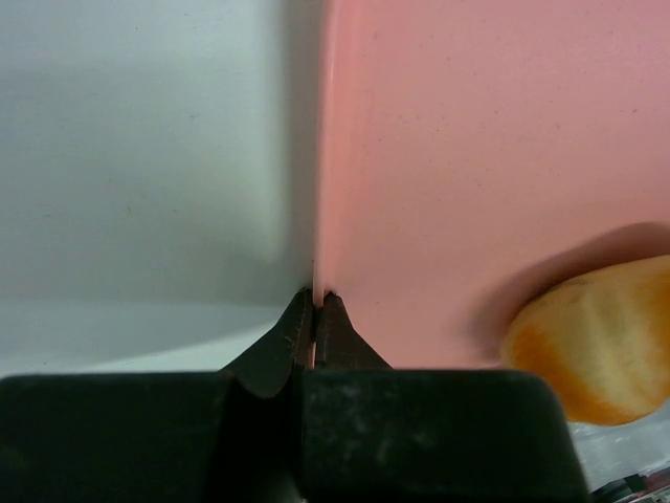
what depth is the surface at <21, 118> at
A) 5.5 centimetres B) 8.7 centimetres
B)
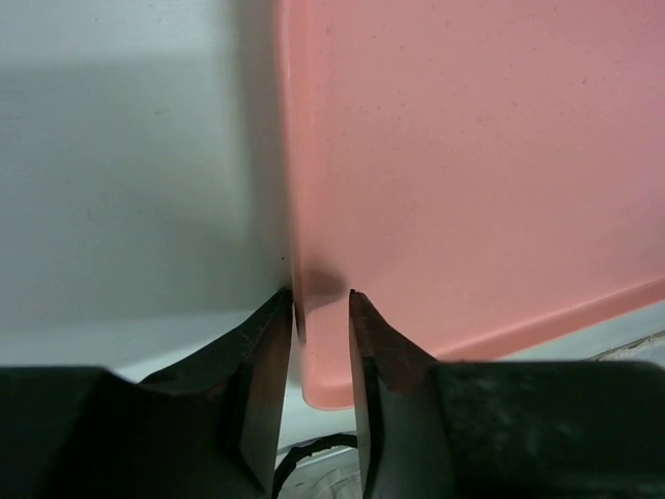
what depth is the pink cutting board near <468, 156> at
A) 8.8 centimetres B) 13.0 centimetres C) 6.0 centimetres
B)
